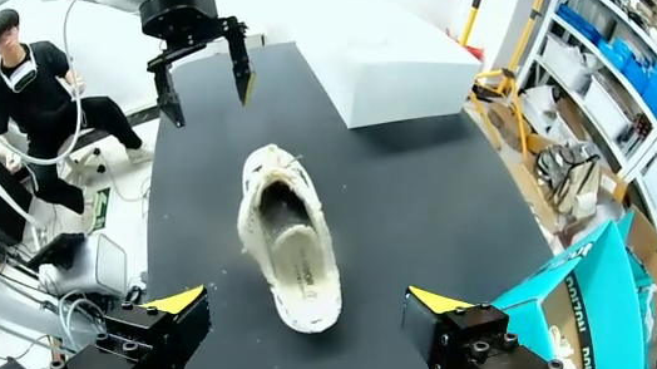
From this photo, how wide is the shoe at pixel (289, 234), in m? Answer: 0.086 m
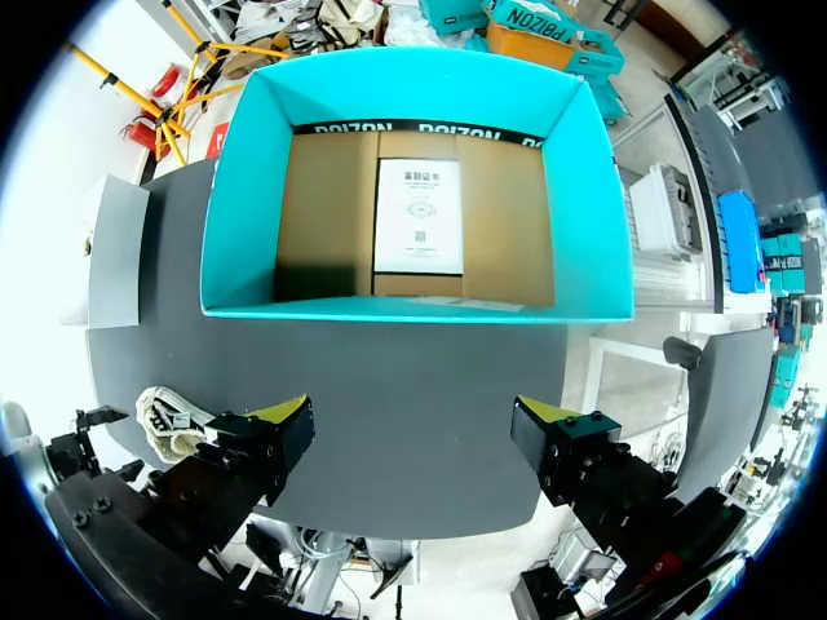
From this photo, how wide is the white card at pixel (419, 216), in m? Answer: 0.111 m
